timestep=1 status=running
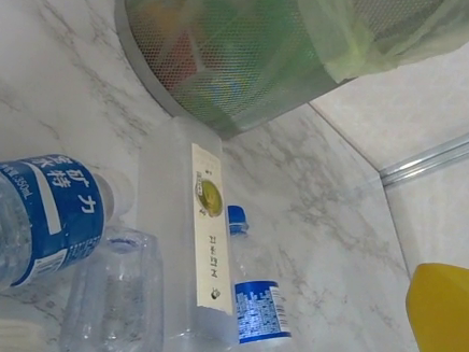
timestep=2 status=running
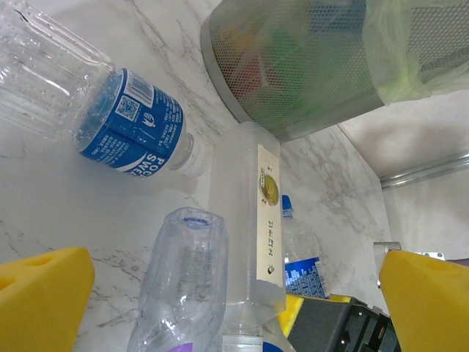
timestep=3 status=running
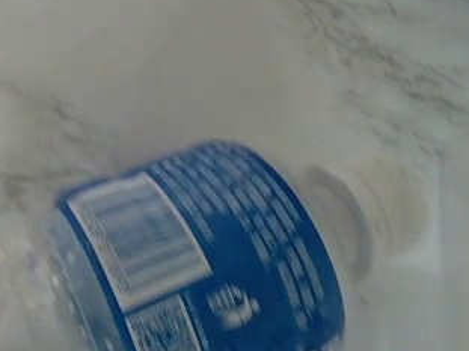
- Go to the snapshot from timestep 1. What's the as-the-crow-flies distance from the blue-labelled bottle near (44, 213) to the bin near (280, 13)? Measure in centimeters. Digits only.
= 23.0
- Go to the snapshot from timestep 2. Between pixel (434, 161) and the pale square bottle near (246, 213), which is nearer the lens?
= pale square bottle near (246, 213)
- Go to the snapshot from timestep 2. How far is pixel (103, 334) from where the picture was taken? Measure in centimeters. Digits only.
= 17.5
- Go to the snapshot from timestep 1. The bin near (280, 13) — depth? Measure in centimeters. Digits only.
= 32.3
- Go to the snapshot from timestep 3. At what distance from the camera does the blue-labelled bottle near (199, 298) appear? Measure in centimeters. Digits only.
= 11.3
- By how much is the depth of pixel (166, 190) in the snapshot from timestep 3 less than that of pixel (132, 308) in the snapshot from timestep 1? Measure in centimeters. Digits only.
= 13.7
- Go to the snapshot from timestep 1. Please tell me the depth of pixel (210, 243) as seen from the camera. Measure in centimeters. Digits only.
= 29.1
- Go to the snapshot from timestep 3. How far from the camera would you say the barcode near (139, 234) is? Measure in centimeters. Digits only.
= 11.7
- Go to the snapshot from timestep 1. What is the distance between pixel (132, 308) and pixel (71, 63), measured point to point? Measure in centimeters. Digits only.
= 20.4
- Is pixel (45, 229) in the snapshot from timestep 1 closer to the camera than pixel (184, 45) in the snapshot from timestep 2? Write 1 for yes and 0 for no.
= 1
